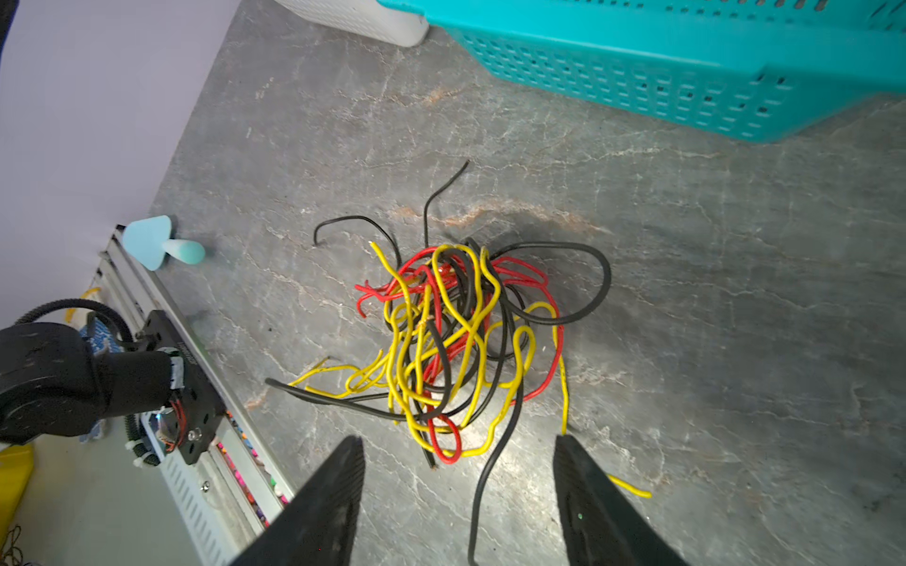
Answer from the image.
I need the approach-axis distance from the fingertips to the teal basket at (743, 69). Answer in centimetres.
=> 4.9 cm
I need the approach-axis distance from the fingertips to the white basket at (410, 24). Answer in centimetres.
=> 26.6 cm
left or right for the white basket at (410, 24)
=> left
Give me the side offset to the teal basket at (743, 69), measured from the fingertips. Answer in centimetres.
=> right 8.8 cm
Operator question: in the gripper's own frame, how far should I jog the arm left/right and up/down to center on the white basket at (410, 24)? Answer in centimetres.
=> left 3.6 cm / up 14.2 cm
